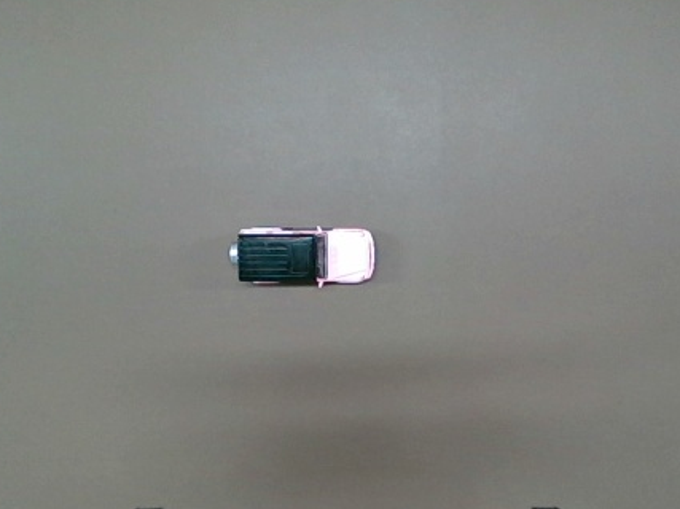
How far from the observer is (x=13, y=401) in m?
0.622

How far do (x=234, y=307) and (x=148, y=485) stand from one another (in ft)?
0.667

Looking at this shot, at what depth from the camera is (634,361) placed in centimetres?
57.8

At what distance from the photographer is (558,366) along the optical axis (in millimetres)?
585

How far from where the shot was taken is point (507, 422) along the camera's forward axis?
0.591 meters

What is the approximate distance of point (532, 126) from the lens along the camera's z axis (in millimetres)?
570

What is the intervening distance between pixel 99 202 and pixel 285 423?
0.275 metres

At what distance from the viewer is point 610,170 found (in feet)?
1.864

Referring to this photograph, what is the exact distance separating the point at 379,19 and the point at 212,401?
39.4cm

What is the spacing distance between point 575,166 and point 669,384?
9.24 inches

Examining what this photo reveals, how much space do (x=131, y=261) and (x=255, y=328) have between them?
13.3 centimetres

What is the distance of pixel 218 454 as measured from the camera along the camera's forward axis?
0.612 m

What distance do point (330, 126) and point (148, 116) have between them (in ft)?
0.550

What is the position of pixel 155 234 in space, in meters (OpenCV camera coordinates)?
(-0.172, -0.018, 0.597)

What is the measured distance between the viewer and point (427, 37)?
1.874 ft

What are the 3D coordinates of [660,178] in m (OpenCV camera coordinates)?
(0.303, -0.072, 0.564)

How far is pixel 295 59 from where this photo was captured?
576 mm

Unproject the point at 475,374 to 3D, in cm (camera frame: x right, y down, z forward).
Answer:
(13.3, 11.8, 59.1)
